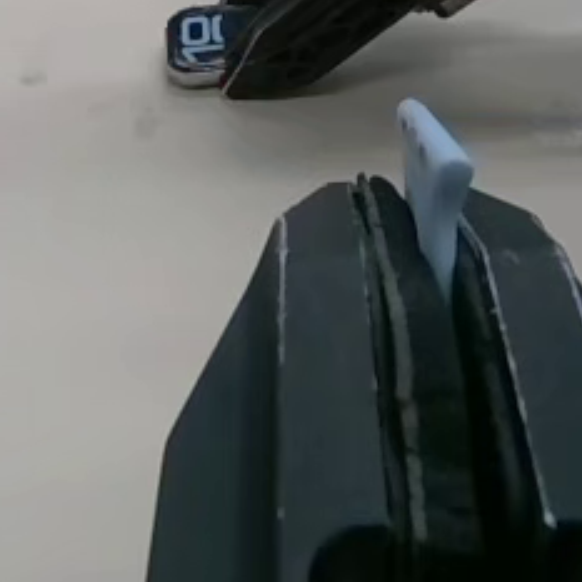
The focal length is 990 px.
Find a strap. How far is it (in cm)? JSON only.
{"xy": [428, 176], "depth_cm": 7.5}
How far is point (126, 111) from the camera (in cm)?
31.9
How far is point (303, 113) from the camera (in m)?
0.31
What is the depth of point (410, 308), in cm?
7.2
